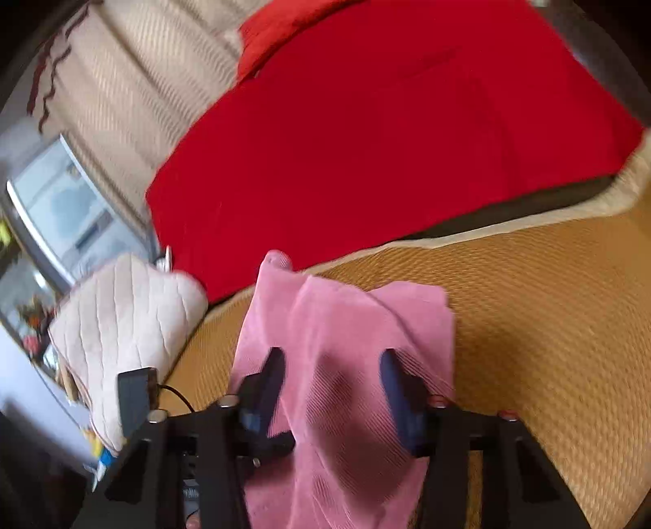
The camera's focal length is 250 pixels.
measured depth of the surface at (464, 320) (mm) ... 235
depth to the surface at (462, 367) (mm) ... 201
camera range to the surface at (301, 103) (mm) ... 419
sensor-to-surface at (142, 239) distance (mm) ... 1104
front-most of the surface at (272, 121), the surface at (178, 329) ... surface at (272, 121)
